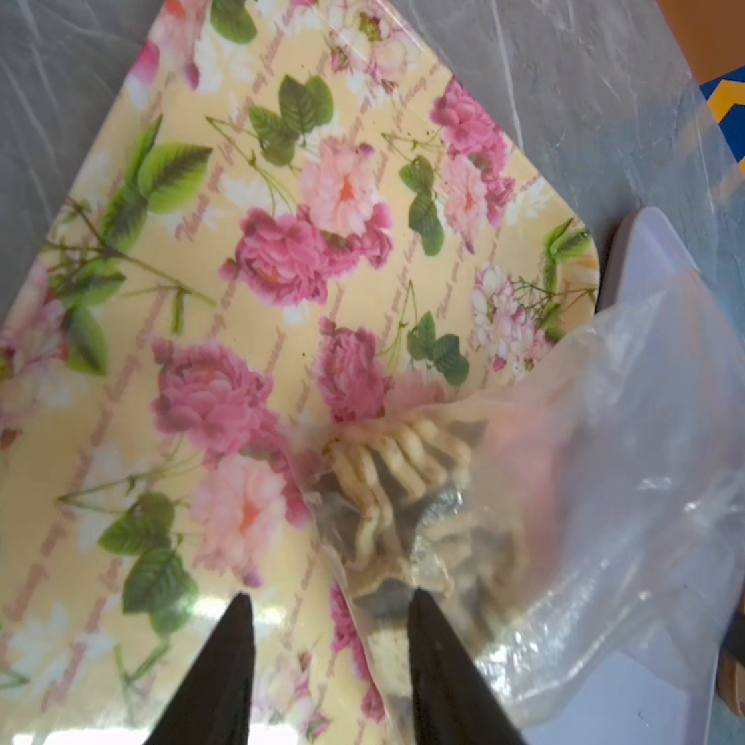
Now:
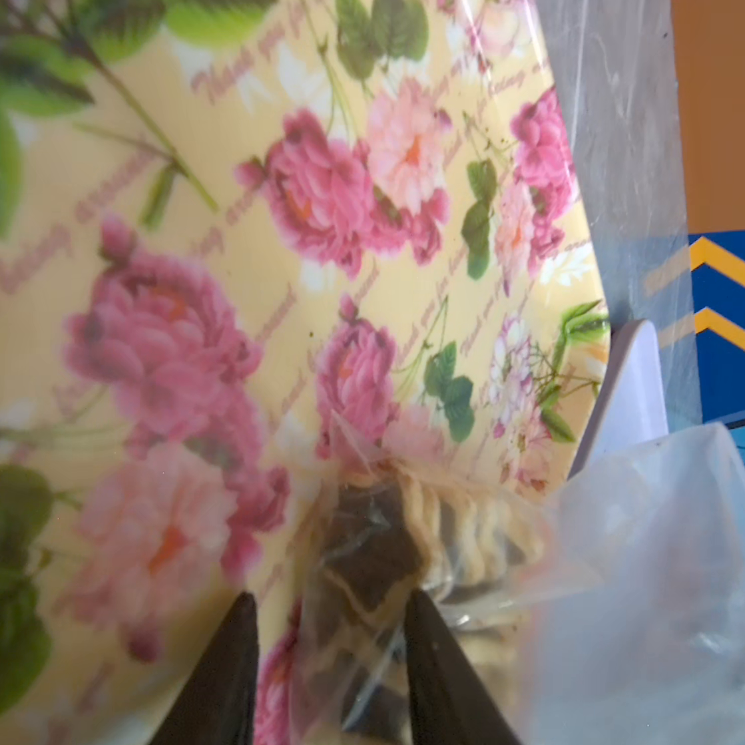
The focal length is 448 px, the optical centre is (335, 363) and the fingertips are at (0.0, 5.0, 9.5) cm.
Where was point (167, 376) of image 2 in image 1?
[216, 416]
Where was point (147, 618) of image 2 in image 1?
[248, 561]
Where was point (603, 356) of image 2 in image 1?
[593, 264]
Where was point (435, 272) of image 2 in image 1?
[393, 267]
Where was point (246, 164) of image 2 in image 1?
[223, 265]
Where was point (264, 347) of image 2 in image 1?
[272, 376]
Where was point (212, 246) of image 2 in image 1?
[218, 327]
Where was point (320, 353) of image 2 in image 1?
[314, 364]
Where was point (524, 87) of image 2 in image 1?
[429, 88]
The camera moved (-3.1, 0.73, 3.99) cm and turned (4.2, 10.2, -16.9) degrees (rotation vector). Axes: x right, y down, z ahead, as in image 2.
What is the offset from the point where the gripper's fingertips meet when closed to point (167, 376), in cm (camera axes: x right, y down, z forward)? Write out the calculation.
Same point in image 1: (216, 416)
Lens distortion: small
With the camera's turn undone = (216, 416) rotated by (-4.2, -10.2, 16.9) degrees = (108, 402)
Disparity in x = 108 − 167 = -59 px
Pixels from centre = 108 − 335 = -227 px
Depth = (focal length × move right − pixels from centre × move ahead) / disparity = (448 × (-3.1) − (-227) × 3.99) / (-59) = (-1388.8 − (-905.73)) / (-59) = -483.07 / (-59) = 8.2 cm
Right of the camera = (x − centre x) × depth / focal length = (167 − 335) × 8.2 / 448 = -3.1 cm
Down from the camera = (y − centre y) × depth / focal length = (376 − 363) × 8.2 / 448 = 0.2 cm
From the fingertips = (right, down, depth) − fingertips = (-3.1, 0.2, 8.2) − (0.0, 5.0, 9.5) = (-3.1, -4.8, -1.3) cm
Between the fingers? no
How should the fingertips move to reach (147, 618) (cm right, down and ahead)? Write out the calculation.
Same point in image 1: (248, 561)
Lens distortion: small, but non-square pixels can throw off triangulation
Depth ≈ 8.5 cm
Right of the camera ≈ -3.6 cm
Down from the camera ≈ 4.5 cm
From the fingertips = (right, down, depth) − fingertips = (-3.6, 4.5, 8.5) − (0.0, 5.0, 9.5) = (-3.6, -0.5, -1.0) cm
Between the fingers? maybe
